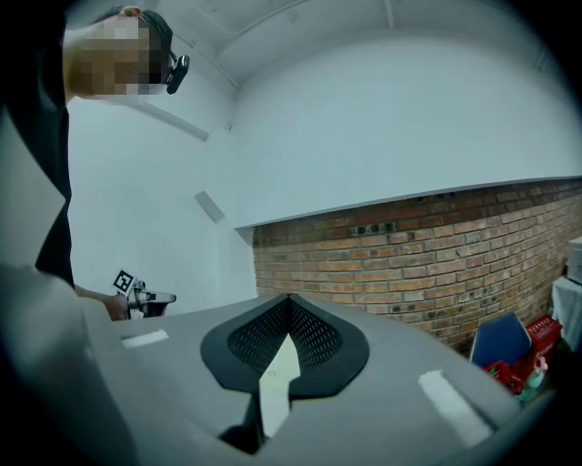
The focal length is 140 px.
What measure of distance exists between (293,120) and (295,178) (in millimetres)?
404

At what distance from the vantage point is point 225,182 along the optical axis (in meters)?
0.859

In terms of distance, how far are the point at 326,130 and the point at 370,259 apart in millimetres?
692

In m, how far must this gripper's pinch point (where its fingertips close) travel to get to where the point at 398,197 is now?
0.614

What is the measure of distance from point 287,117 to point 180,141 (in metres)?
0.762

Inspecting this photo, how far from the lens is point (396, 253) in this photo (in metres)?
0.554

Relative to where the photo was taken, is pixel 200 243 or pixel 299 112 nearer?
pixel 299 112

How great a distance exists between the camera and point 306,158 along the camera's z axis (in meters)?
0.652

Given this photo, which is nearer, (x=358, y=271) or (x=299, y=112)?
(x=358, y=271)

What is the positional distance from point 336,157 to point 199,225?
2.944 feet

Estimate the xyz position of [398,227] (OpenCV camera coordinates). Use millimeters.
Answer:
(516, -3, 559)

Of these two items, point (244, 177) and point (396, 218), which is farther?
point (244, 177)

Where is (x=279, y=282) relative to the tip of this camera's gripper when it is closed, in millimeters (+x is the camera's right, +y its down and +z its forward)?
(-67, 297, 745)

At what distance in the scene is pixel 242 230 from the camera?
93.8 centimetres

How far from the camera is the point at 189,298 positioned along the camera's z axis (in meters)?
0.662

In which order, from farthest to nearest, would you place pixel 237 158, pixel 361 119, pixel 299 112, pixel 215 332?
1. pixel 237 158
2. pixel 299 112
3. pixel 361 119
4. pixel 215 332

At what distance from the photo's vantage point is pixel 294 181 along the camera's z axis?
67.6 centimetres

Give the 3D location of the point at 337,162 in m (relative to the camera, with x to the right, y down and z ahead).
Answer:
(0.214, -0.302, 0.574)

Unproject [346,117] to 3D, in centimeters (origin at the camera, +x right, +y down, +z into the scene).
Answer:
(27.9, -56.3, 55.8)

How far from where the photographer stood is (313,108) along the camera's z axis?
648 millimetres

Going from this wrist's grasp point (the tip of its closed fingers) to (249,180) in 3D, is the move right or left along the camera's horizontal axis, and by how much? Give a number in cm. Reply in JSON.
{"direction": "left", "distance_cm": 25.8}

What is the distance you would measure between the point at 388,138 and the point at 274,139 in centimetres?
63.4

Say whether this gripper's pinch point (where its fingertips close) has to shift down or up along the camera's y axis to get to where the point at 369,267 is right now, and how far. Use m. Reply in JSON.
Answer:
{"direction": "down", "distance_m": 0.138}

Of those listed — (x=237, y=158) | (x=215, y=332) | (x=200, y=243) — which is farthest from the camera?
(x=237, y=158)

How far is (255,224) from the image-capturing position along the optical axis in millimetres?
799

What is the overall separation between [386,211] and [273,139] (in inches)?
30.26

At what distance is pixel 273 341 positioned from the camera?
8.3 cm
